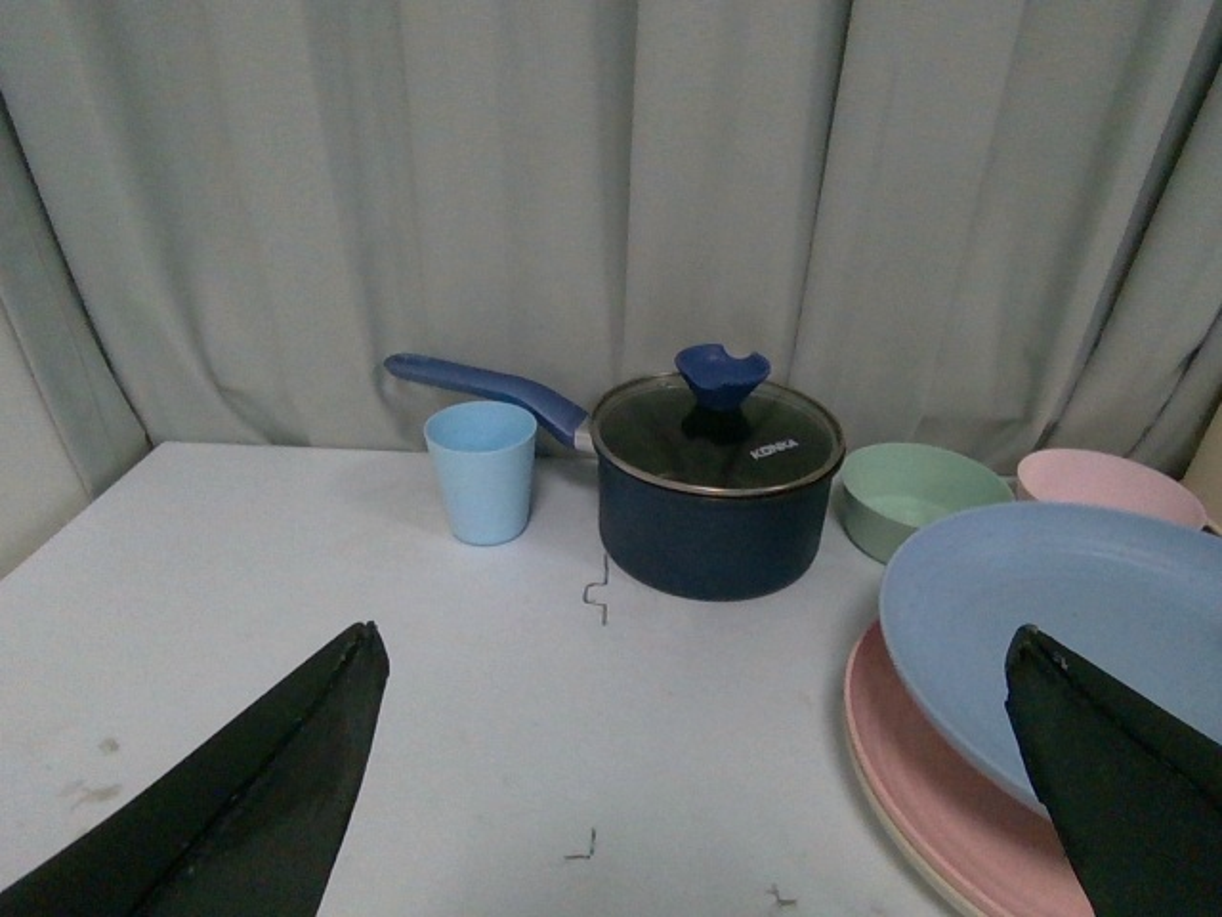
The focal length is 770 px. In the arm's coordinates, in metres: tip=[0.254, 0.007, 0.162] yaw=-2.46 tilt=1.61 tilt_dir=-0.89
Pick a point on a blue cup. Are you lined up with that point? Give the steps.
Blue cup: at (468, 467)
Where the gripper would land if lowered straight down: below the image
Gap right in the image ~ -0.095 m
Gap up in the image ~ 0.368 m
Image right, in the arm's axes = (cos(yaw), sin(yaw)) = (cos(-2.46), sin(-2.46)) = (-0.777, -0.630)
Image up, in the arm's axes = (-sin(yaw), cos(yaw)) = (0.630, -0.777)
Move = gap right * image right + gap up * image up = -0.095 * (-0.777, -0.630) + 0.368 * (0.630, -0.777) = (0.306, -0.226) m
Goal = tip + move = (0.254, 0.007) + (0.306, -0.226) = (0.560, -0.219) m
Distance to move = sqrt(0.306**2 + (-0.226)**2) = 0.380 m
Lined up (within 0.02 m)? 0.380 >= 0.02, so no
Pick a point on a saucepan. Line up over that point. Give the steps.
Saucepan: at (680, 520)
Where the gripper would land if lowered straight down: below the image
Gap right in the image ~ 0.042 m
Gap up in the image ~ 0.324 m
Image right, in the arm's axes = (cos(yaw), sin(yaw)) = (cos(-2.46), sin(-2.46)) = (-0.777, -0.630)
Image up, in the arm's axes = (-sin(yaw), cos(yaw)) = (0.630, -0.777)
Move = gap right * image right + gap up * image up = 0.042 * (-0.777, -0.630) + 0.324 * (0.630, -0.777) = (0.171, -0.278) m
Goal = tip + move = (0.254, 0.007) + (0.171, -0.278) = (0.425, -0.271) m
Distance to move = sqrt(0.171**2 + (-0.278)**2) = 0.326 m
Lined up before moving (within 0.02 m)? 0.326 >= 0.02, so no
